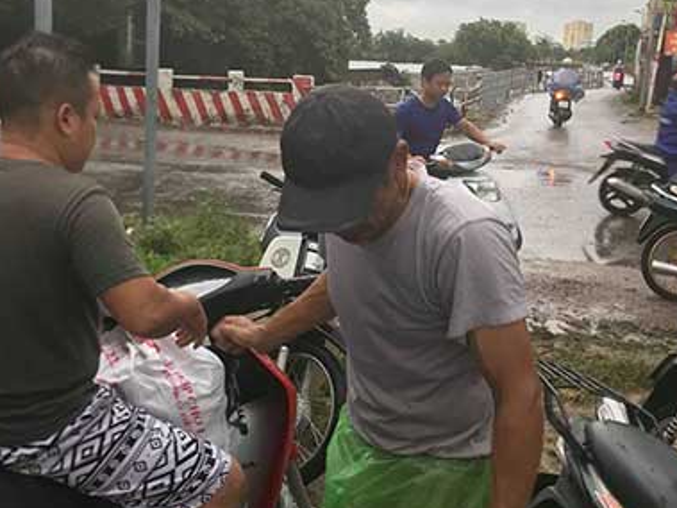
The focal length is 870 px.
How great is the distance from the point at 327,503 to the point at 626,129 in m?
19.6

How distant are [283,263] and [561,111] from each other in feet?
54.6

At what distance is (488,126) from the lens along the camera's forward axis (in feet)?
63.7

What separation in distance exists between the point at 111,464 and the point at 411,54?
167 ft

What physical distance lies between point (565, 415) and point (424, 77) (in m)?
4.26

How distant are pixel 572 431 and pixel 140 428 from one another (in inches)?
40.5

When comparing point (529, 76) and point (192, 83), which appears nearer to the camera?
point (192, 83)

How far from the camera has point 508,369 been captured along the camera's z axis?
1.58 m

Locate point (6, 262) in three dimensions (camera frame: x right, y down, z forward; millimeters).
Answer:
(-678, 17, 1730)

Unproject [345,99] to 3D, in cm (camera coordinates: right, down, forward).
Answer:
(1, -29, 161)

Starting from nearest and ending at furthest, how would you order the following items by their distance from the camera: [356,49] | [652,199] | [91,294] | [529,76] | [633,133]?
[91,294]
[652,199]
[633,133]
[356,49]
[529,76]

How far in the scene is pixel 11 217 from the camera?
1729mm

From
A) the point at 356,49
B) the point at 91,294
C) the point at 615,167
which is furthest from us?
the point at 356,49

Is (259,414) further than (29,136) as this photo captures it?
Yes

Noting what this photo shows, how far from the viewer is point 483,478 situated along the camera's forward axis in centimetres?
185

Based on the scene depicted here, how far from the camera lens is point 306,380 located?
3507 millimetres

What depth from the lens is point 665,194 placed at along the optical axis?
244 inches

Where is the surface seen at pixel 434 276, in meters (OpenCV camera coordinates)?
(0.18, 0.04, 1.67)

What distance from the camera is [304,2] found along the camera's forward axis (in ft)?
83.3

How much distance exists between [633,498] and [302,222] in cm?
90

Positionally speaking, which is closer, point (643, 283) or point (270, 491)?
point (270, 491)

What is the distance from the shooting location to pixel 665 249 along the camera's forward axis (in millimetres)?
6506

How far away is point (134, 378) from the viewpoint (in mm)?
2155
